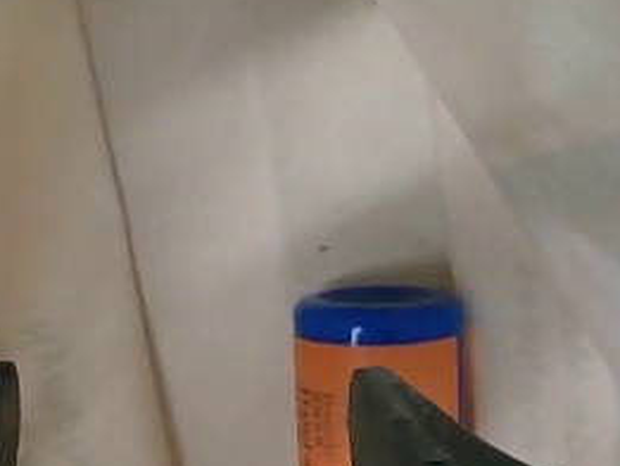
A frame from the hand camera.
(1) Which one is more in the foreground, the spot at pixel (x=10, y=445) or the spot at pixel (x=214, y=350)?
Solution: spot at pixel (x=10, y=445)
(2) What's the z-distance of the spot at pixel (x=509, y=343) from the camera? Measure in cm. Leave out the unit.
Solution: 33.5
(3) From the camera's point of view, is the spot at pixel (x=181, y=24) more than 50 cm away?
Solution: No
